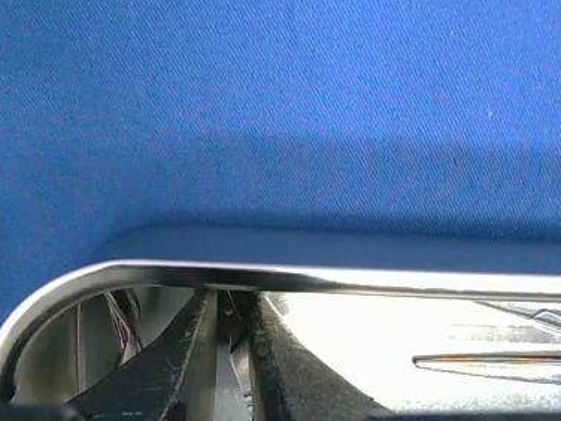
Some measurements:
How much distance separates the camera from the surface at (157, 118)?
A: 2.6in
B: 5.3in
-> B
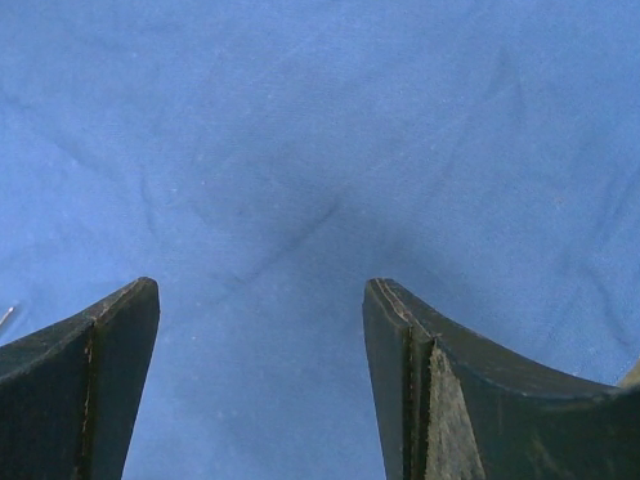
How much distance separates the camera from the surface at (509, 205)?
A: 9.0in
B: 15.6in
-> A
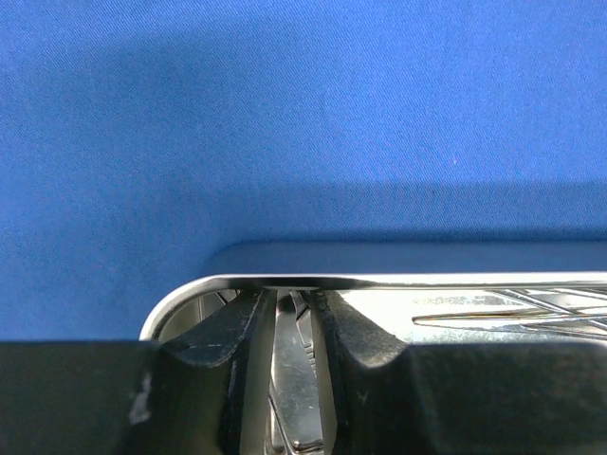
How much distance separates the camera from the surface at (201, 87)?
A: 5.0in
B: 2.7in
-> A
